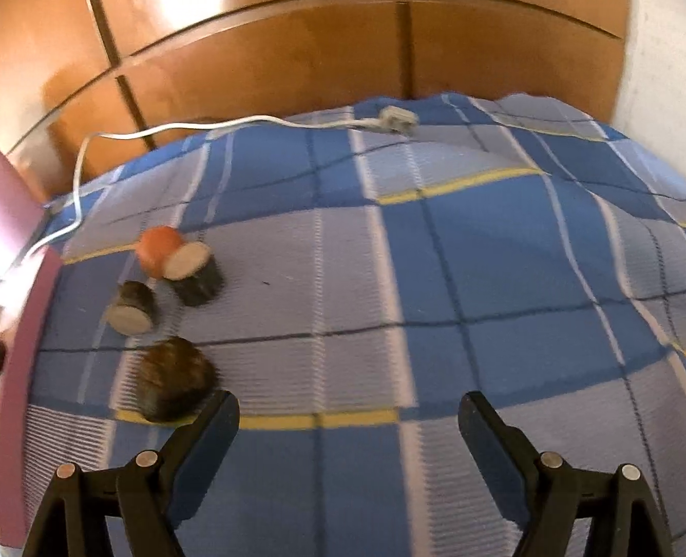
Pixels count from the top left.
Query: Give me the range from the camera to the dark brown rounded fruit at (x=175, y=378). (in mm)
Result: 127 mm
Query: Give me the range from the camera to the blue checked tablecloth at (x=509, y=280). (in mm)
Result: 165 mm
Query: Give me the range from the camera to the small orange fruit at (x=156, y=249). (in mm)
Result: 181 mm
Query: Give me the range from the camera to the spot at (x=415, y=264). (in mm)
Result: 180 mm
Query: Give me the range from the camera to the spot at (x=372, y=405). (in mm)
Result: 130 mm
